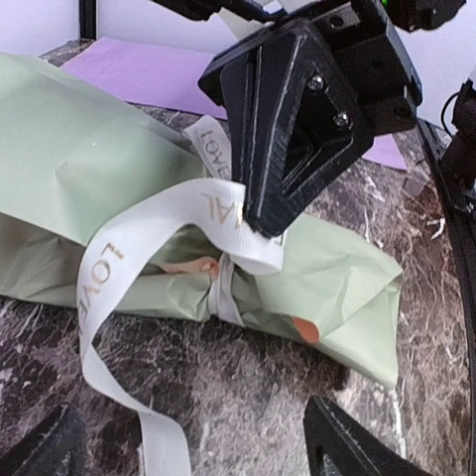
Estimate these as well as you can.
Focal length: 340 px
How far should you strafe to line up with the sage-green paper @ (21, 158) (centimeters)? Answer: Left: 7.7 centimeters
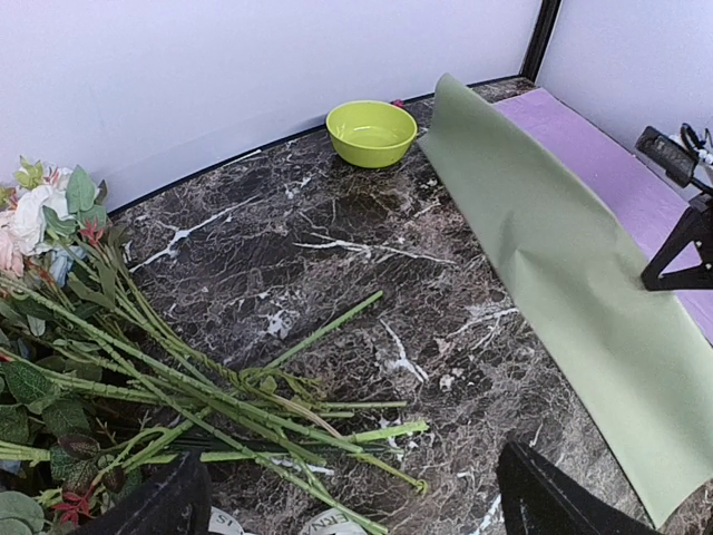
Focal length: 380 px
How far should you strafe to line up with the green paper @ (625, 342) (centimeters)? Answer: Right: 25.5 centimeters
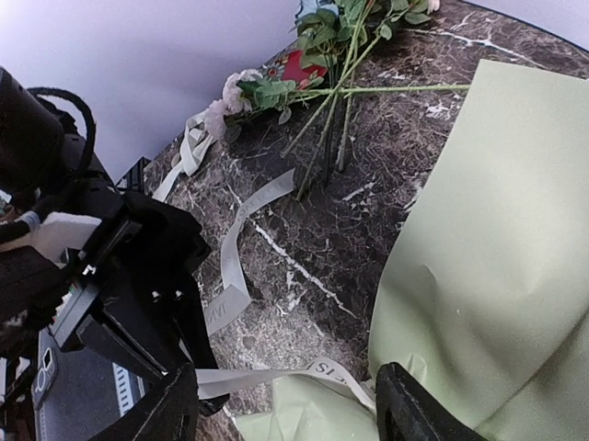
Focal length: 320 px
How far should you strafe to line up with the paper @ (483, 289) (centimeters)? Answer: Right: 9.9 centimeters
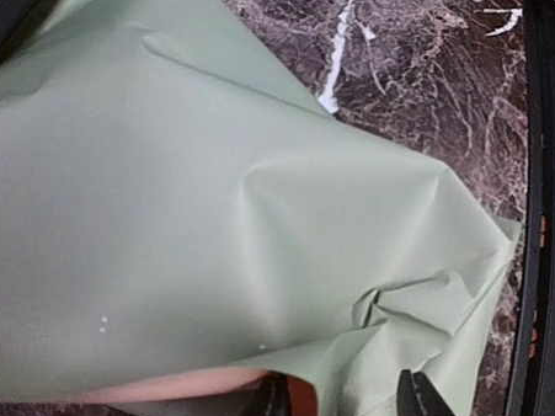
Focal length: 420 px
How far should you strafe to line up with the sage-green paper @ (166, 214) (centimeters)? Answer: Left: 5.1 centimeters
